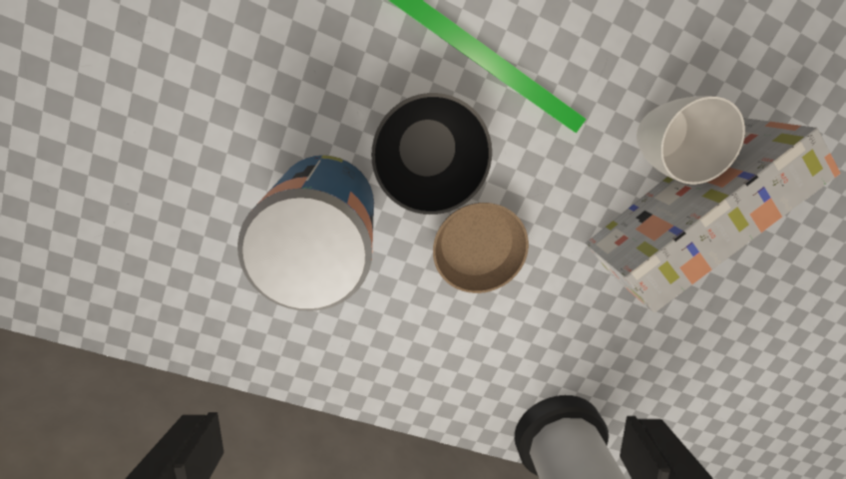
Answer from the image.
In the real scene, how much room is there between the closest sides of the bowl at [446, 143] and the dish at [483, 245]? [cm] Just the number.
0.9
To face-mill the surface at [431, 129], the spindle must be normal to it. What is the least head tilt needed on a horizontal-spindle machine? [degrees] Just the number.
90
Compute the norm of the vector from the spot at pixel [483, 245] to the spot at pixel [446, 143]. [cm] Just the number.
9.0
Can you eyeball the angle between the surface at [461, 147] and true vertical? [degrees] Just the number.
47
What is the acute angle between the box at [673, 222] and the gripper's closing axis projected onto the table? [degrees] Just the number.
42
